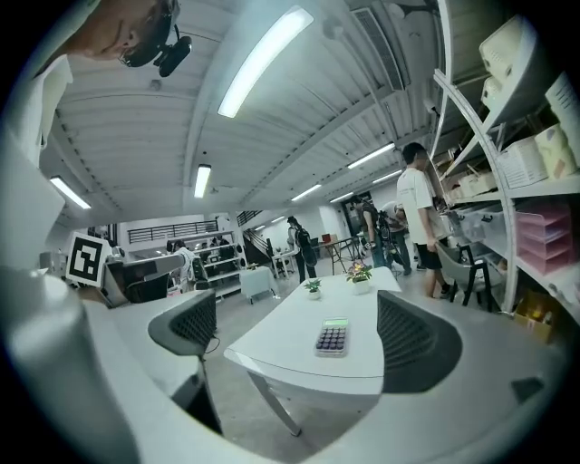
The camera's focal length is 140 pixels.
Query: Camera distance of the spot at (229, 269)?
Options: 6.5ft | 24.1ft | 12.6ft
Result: 12.6ft
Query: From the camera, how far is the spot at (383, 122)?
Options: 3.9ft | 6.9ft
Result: 6.9ft
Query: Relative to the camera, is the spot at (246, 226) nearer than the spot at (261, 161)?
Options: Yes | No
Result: No
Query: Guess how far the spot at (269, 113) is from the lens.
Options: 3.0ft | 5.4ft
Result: 5.4ft
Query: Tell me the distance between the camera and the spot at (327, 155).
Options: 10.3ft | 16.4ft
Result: 10.3ft
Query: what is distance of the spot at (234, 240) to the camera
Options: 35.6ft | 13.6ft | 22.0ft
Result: 13.6ft
